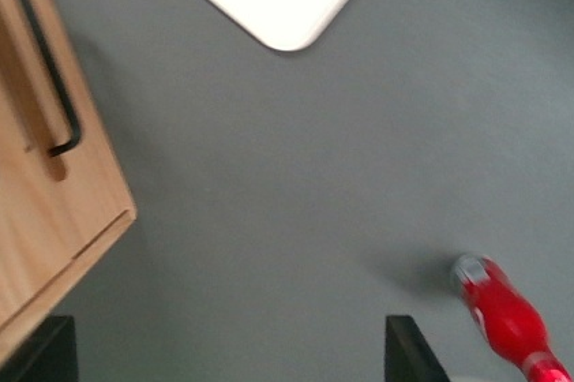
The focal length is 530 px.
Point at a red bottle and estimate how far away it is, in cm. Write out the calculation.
Pixel: (510, 322)
Endpoints: (491, 347), (535, 310)
Apparent size = √((535 − 491)² + (347 − 310)²) = 57 px
Actual size ≈ 5.2 cm
Distance from the camera = focal length × actual size ÷ apparent size = 530 × 5.2 ÷ 57 = 48.4 cm
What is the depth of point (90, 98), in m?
0.559
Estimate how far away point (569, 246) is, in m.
0.553
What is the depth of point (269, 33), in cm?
53.1
